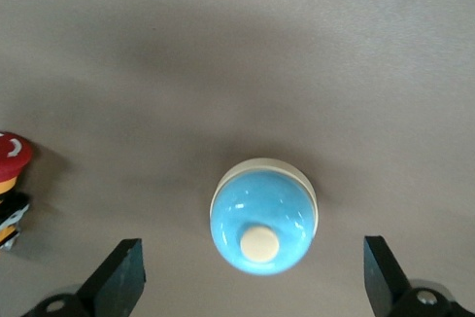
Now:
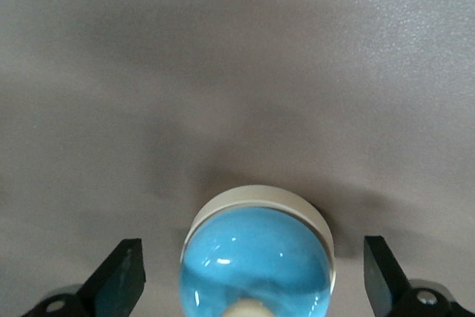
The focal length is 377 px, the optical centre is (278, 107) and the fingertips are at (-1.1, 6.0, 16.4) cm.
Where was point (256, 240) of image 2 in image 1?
[263, 191]
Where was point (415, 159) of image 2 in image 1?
[370, 138]
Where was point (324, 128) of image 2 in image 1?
[308, 117]
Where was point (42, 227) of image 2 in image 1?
[109, 191]
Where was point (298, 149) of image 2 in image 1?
[290, 131]
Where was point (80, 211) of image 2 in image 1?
[136, 178]
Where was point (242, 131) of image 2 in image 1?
[251, 119]
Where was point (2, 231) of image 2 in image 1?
[80, 195]
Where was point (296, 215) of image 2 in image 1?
[290, 175]
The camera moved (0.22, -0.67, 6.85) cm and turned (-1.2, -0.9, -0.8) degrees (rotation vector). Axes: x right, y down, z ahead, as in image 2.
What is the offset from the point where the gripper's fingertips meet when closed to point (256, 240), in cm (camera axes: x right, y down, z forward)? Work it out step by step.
Match in image 1: (263, 191)
Lens distortion: small
Corrected for the turn = (263, 191) rotated by (1.2, 0.9, 0.8) degrees = (268, 183)
Shift in y = 183 − 240 = -57 px
Pixels from centre = 183 − 107 = 76 px
Depth = (focal length × move down − pixels from centre × move ahead) ÷ shift = (377 × (-0.67) − 76 × 6.85) ÷ (-57) = (-252.59 − 520.6) ÷ (-57) = -773.19 ÷ (-57) = 13.6 cm
Right of the camera = (x − centre x) × depth ÷ focal length = (256 − 278) × 13.6 ÷ 377 = -0.8 cm
Down from the camera = (y − centre y) × depth ÷ focal length = (240 − 107) × 13.6 ÷ 377 = 4.8 cm
Offset = (right, down, depth) − fingertips = (-0.8, 4.8, 13.6) − (-1.1, 6.0, 16.4) = (0.3, -1.2, -2.8) cm
Between the fingers? maybe
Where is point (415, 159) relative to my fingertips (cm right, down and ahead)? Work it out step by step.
Match in image 1: (370, 138)
Lens distortion: small
Corrected for the turn = (370, 138) rotated by (1.2, 0.9, 0.8) degrees = (376, 131)
Shift in x = 376 − 415 = -39 px
Pixels from centre = 376 − 278 = 98 px
Depth = (focal length × move right − pixels from centre × move ahead) ÷ shift = (377 × 0.22 − 98 × 6.85) ÷ (-39) = (82.94 − 671.3) ÷ (-39) = -588.36 ÷ (-39) = 15.1 cm
Right of the camera = (x − centre x) × depth ÷ focal length = (415 − 278) × 15.1 ÷ 377 = 5.5 cm
Down from the camera = (y − centre y) × depth ÷ focal length = (159 − 107) × 15.1 ÷ 377 = 2.1 cm
Offset = (right, down, depth) − fingertips = (5.5, 2.1, 15.1) − (-1.1, 6.0, 16.4) = (6.6, -3.9, -1.3) cm
Between the fingers? no
